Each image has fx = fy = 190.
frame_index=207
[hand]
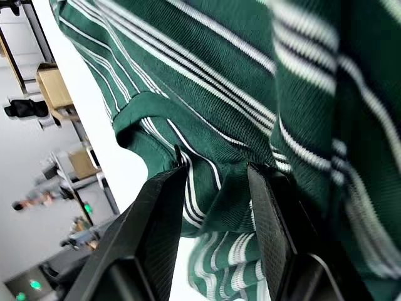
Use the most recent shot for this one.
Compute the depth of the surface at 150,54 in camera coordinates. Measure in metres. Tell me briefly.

0.092 metres from the camera.

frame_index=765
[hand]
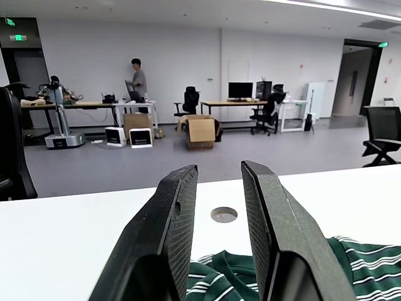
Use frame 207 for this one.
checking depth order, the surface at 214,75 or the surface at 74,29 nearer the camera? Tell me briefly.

The nearer one is the surface at 214,75.

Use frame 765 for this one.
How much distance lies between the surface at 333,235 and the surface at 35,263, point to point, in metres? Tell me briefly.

It comes to 0.484 metres.

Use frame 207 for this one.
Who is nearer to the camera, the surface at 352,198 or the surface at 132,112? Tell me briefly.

The surface at 352,198, it seems.

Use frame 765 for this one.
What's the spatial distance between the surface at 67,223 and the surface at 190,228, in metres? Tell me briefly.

~0.405 metres

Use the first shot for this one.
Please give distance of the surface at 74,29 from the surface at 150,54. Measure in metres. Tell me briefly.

Around 0.144 metres.

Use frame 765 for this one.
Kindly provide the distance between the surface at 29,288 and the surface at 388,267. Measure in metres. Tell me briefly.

Estimated: 0.486 metres.

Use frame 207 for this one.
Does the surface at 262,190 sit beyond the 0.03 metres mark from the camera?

yep

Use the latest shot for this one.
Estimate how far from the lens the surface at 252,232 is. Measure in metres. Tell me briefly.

Close to 0.076 metres.

